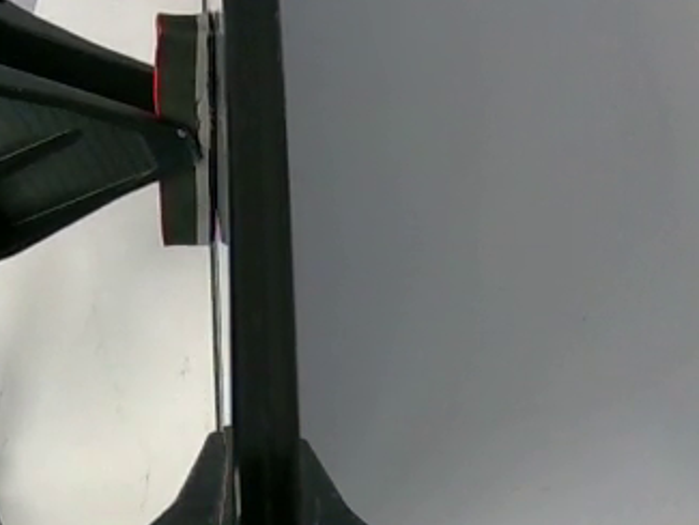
The surface at <489, 517> and the surface at <293, 84> differ in depth, and the closer of them is the surface at <489, 517>.
For the surface at <44, 52> versus the surface at <325, 201>, closer to the camera is the surface at <44, 52>.
Along the camera's viewing axis, the surface at <629, 91> is 25 cm out.
The surface at <257, 364> appears at a camera distance of 11 cm.
The camera is separated from the surface at <106, 63> by 27 cm.
